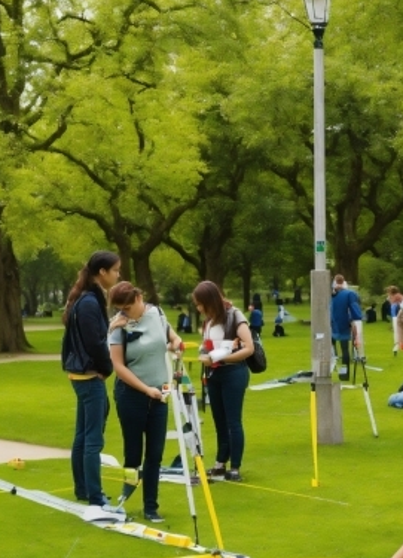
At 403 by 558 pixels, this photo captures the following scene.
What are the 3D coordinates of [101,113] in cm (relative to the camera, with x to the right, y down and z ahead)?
(-288, -478, 3285)

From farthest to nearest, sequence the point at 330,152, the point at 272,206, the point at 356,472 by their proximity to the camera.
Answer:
the point at 272,206, the point at 330,152, the point at 356,472

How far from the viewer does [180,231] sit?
47240mm

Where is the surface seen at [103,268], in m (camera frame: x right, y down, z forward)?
(-0.81, -0.08, 9.38)

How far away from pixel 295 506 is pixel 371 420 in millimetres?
4796

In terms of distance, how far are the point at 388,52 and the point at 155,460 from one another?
77.9 ft

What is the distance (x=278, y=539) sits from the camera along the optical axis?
8.79m

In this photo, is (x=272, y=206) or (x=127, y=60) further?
(x=272, y=206)

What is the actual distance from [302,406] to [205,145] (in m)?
22.5

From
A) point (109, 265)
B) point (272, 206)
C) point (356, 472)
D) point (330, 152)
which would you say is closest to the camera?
point (109, 265)

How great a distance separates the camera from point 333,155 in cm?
3903

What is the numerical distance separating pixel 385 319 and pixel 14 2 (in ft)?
71.7

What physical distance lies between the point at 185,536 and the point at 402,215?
145 ft

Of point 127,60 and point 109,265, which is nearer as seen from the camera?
point 109,265

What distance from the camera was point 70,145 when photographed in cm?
3389

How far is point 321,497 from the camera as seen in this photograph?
1034 centimetres

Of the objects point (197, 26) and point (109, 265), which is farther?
point (197, 26)

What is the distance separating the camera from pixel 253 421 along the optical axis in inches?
629

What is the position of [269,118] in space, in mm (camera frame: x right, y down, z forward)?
(2126, -4970, 34941)

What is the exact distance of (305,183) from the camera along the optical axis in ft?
143

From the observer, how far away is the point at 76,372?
9661 mm

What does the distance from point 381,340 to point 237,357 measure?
2384 cm

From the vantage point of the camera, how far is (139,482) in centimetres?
1029
